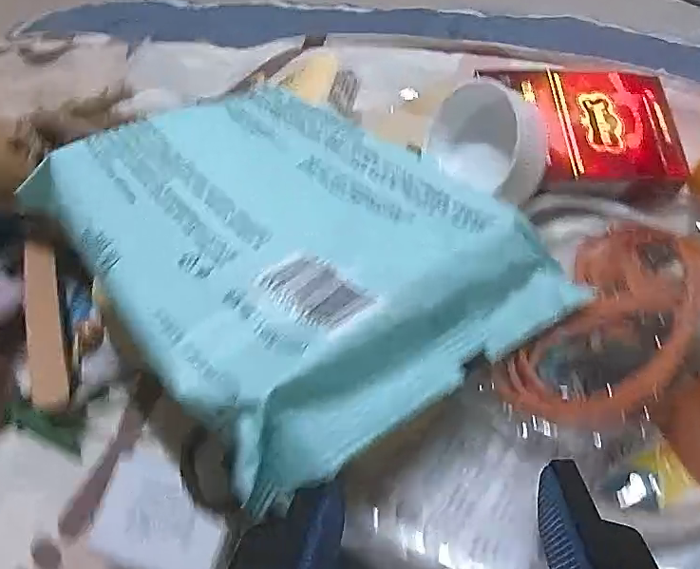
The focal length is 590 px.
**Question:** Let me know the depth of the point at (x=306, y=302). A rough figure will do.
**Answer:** about 0.12 m

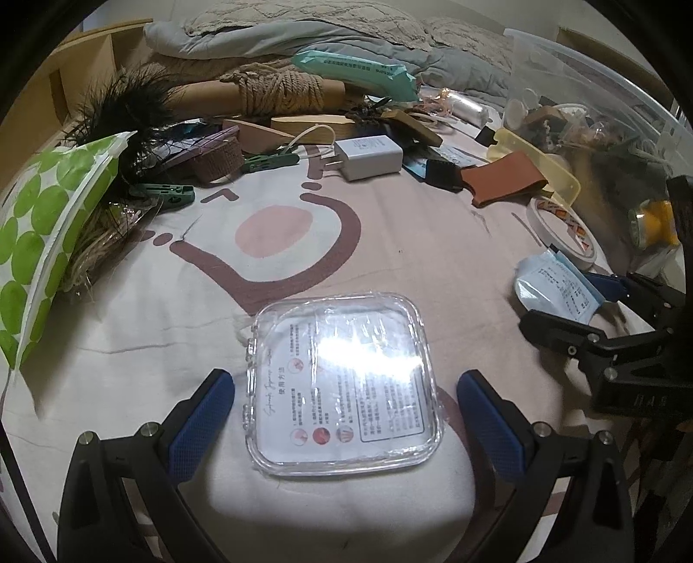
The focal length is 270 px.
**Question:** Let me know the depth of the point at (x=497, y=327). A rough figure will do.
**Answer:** about 0.12 m

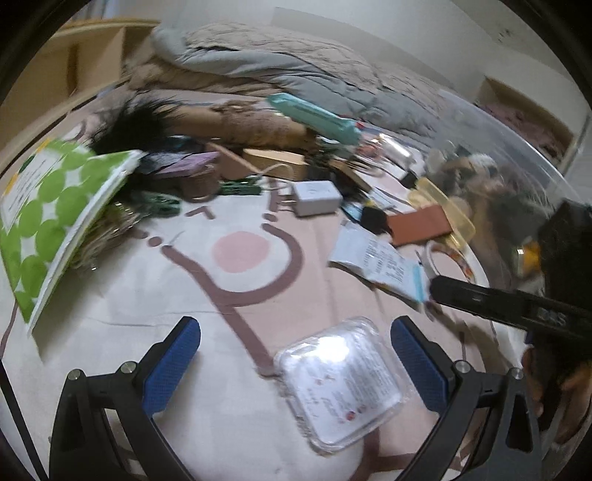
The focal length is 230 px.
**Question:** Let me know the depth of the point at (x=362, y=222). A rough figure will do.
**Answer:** about 0.25 m

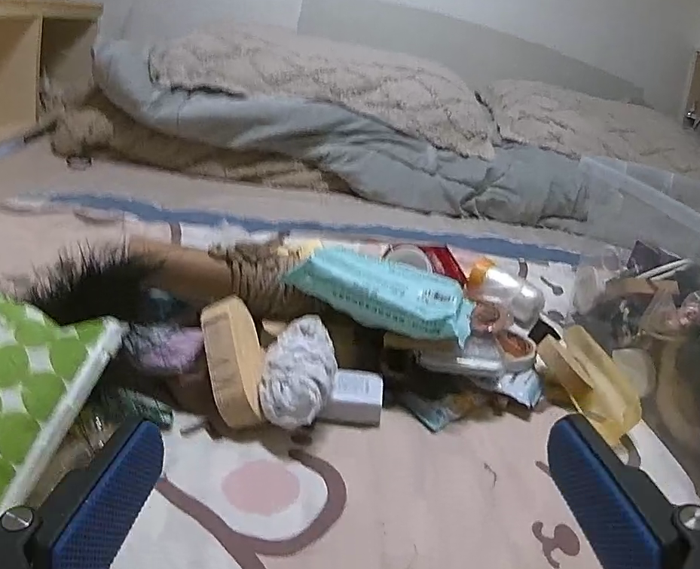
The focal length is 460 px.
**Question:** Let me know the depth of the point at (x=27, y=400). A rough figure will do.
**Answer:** about 0.18 m

